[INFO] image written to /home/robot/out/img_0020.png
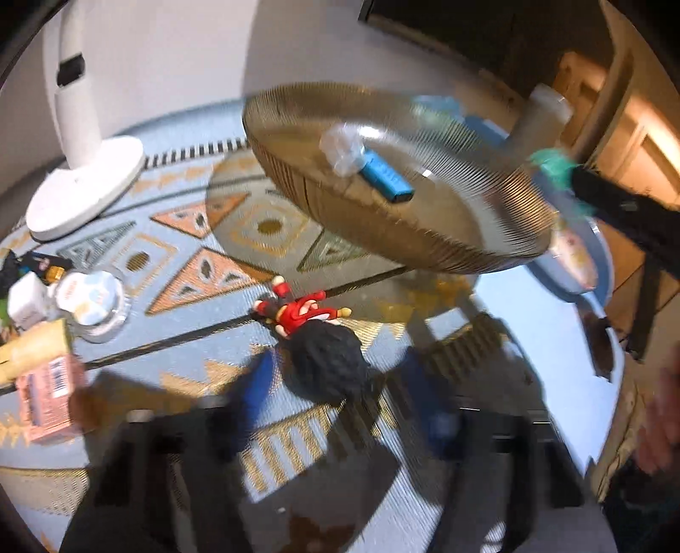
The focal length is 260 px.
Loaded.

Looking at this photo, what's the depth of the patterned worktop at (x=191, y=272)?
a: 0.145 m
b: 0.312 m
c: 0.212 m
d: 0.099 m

a

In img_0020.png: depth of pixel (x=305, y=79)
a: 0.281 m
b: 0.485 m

a

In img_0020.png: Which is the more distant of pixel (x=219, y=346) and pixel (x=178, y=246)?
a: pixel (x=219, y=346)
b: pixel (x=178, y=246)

b

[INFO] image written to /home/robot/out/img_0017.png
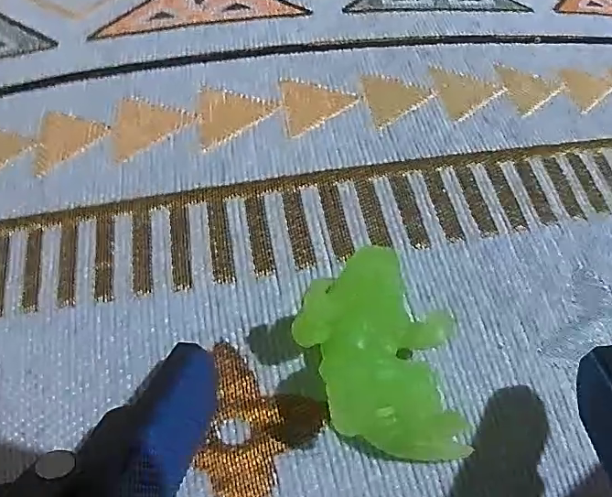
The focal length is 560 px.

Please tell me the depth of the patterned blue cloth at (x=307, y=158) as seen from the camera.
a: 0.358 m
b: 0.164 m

b

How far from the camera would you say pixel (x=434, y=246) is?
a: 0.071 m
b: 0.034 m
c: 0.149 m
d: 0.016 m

c

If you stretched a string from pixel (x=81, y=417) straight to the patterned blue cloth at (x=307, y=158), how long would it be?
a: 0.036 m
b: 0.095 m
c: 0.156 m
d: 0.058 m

b

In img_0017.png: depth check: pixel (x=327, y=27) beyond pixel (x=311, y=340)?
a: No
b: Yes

b

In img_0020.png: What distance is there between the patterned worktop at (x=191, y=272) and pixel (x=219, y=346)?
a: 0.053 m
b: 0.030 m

a

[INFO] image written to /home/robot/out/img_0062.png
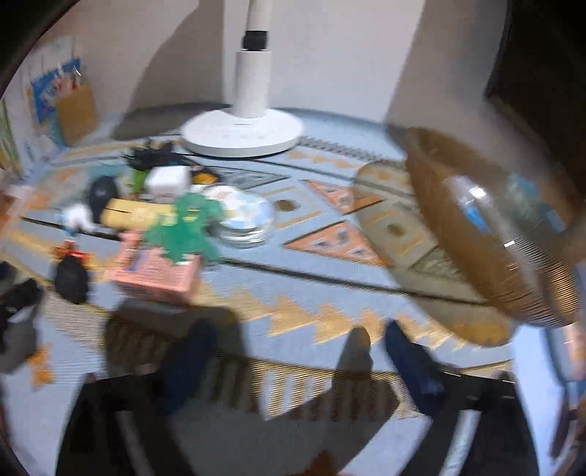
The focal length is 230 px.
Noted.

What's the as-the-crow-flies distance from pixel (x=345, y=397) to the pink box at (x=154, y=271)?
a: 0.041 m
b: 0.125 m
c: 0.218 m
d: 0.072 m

b

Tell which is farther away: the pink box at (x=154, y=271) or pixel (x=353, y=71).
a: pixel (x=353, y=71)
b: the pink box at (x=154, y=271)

a

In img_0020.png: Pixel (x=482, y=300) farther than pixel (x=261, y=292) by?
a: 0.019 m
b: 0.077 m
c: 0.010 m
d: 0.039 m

d

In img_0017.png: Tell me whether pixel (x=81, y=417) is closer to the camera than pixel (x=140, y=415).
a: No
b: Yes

a

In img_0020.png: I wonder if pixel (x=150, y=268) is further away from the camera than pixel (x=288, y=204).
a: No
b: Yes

a

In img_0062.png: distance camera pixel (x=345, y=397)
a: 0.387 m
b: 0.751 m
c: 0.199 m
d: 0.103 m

d

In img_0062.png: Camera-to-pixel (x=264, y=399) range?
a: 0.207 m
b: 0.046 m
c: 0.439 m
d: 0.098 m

d

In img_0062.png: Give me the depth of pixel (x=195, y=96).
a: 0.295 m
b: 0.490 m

a

